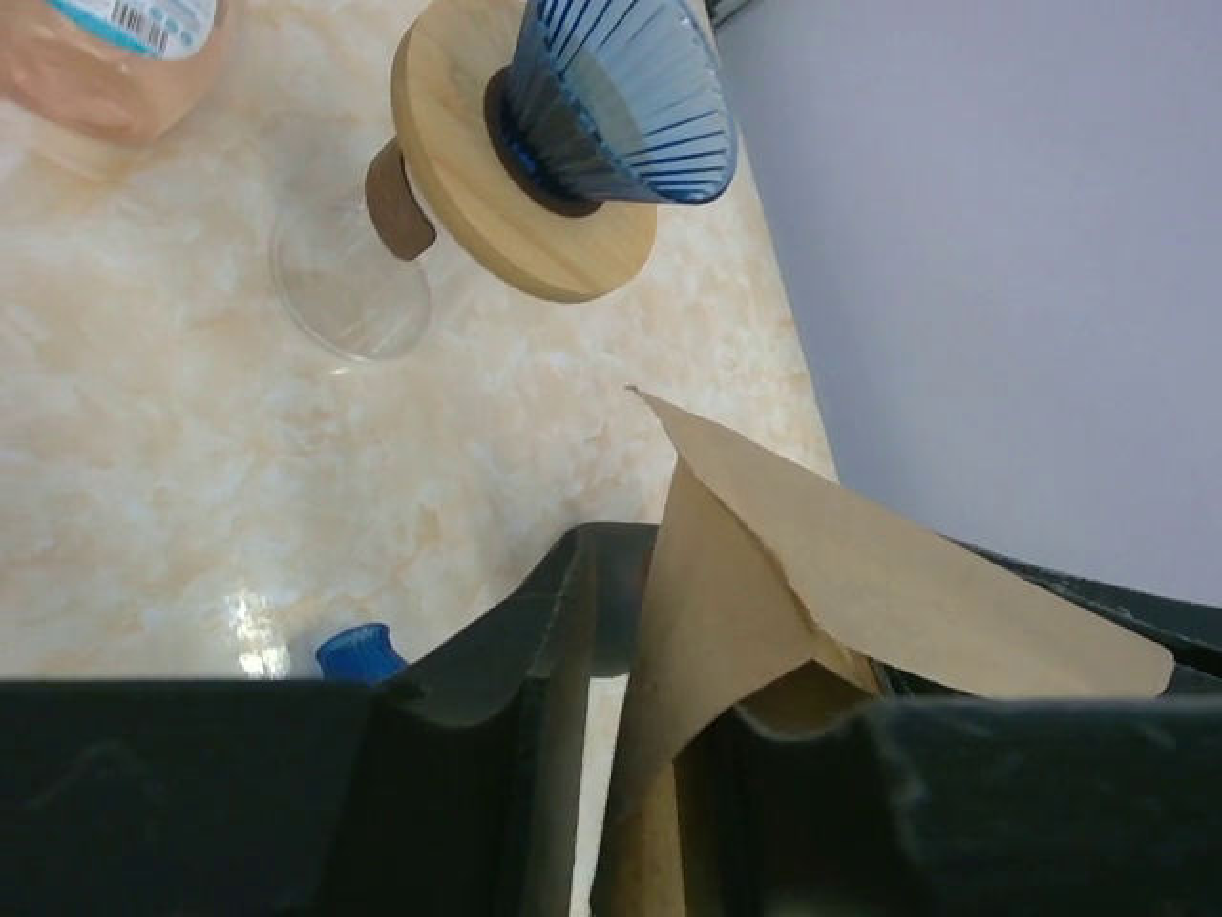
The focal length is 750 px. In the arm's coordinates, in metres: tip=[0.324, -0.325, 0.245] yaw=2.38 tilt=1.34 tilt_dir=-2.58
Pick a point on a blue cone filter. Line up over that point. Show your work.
Blue cone filter: at (613, 113)
Where the gripper would land: (625, 555)
Gap right in the image ≈ 0.052 m
Gap up in the image ≈ 0.198 m
Image right, in the arm's axes = (cos(yaw), sin(yaw)) = (cos(2.38), sin(2.38)) = (-0.724, 0.690)
Image up, in the arm's axes = (-sin(yaw), cos(yaw)) = (-0.690, -0.724)
Move = gap right · image right + gap up · image up = 0.052 · (-0.724, 0.690) + 0.198 · (-0.690, -0.724) = (-0.174, -0.107) m
New position = tip + move = (0.324, -0.325) + (-0.174, -0.107) = (0.150, -0.432) m
Distance to move = √((-0.174)² + (-0.107)²) = 0.204 m
Lined up before the move (within 0.02 m)? 0.204 ≥ 0.02, so no
